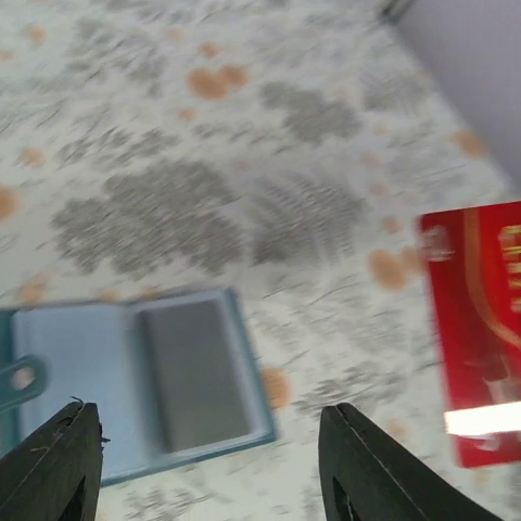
Operator: is the card holder at (149, 357) on the right or left of the robot hand in this shot?
a. left
b. right
Robot: a
Operator: Moving forward 0.27 m, would the gripper's fingertips go farther than the card holder at (149, 357)?
a. No
b. Yes
Robot: b
